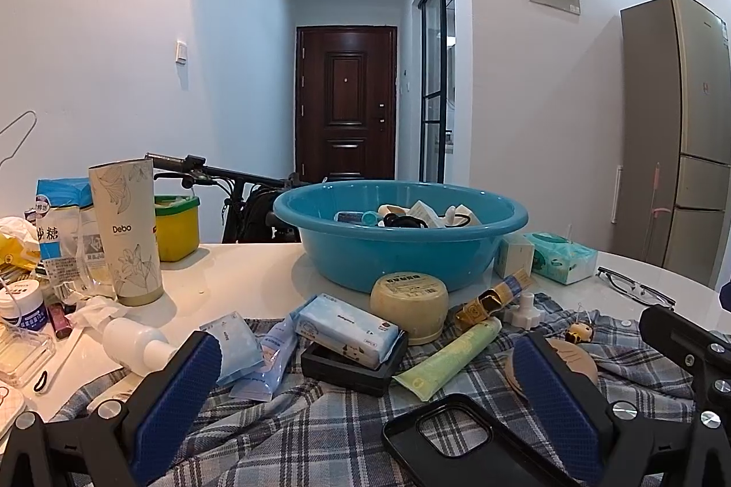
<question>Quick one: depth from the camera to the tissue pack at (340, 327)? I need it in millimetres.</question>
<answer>270 millimetres</answer>
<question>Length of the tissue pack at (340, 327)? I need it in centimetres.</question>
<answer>7.9 centimetres</answer>
